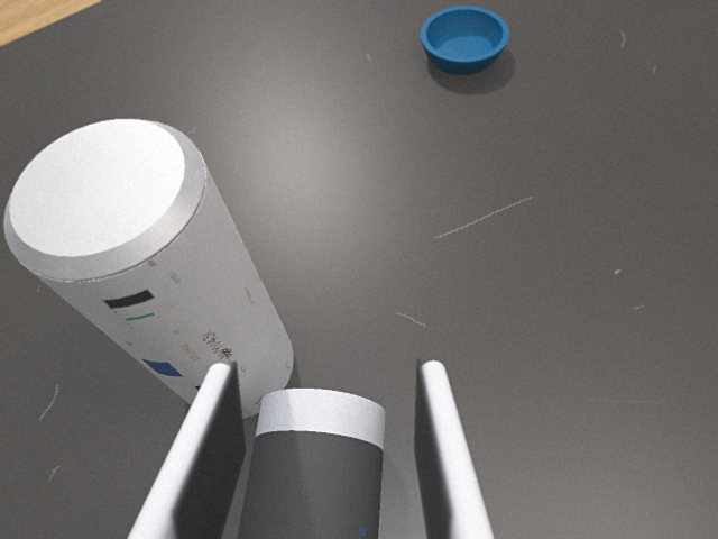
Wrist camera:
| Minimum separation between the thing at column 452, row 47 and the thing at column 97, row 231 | 0.19 m |
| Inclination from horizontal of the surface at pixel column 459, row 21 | 68° |
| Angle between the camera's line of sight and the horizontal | 59° |
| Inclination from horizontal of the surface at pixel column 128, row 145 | 0° |
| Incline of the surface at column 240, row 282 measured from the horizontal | 90° |
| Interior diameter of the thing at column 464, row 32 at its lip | 0.05 m |
